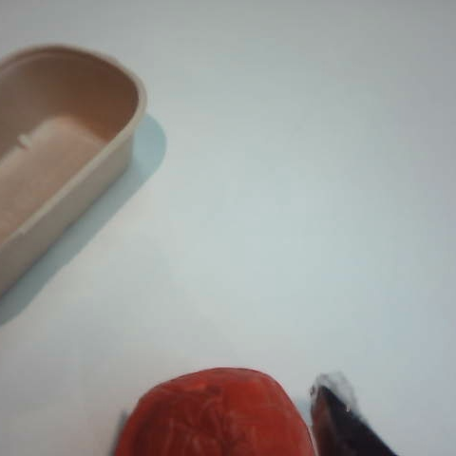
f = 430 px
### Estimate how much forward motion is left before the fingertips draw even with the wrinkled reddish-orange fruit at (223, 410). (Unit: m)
0.025 m

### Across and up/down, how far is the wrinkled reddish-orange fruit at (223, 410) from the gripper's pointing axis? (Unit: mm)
Right: 19 mm, down: 41 mm

